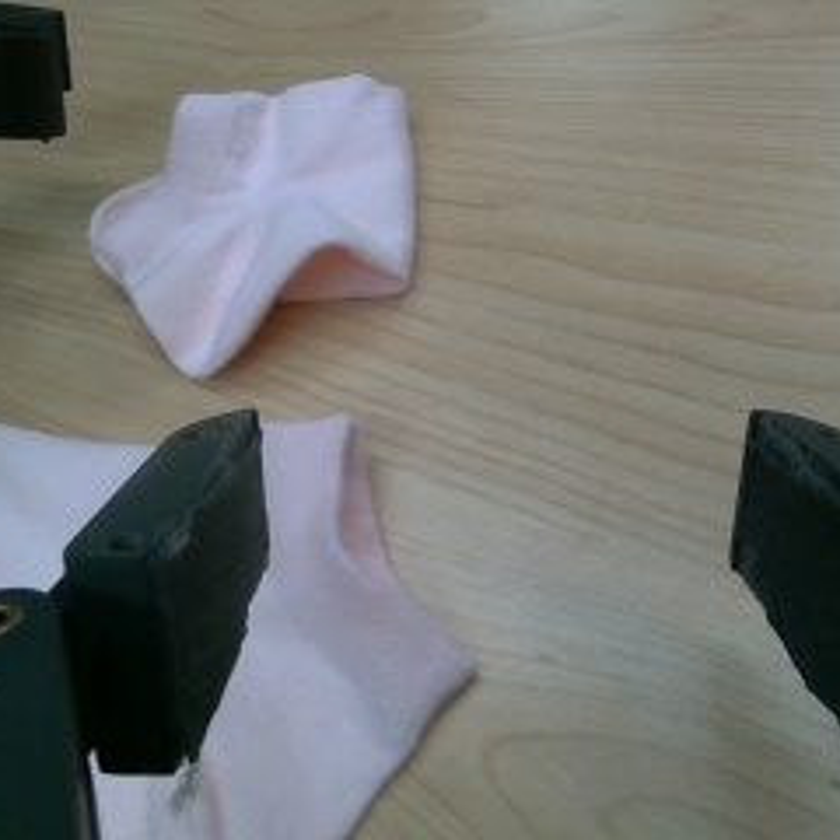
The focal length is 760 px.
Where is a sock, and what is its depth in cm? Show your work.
Position in the image: (267, 218)
Opposite edges: (111, 274), (408, 142)
Size in pixels = √((408 − 111)² + (274 − 142)²) = 325 px
Real size ≈ 9.4 cm
Distance = focal length × real size ÷ size in pixels = 760 × 9.4 ÷ 325 = 22.0 cm
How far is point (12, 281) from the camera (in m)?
0.249
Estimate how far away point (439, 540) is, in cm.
15.6
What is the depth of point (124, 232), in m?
0.224
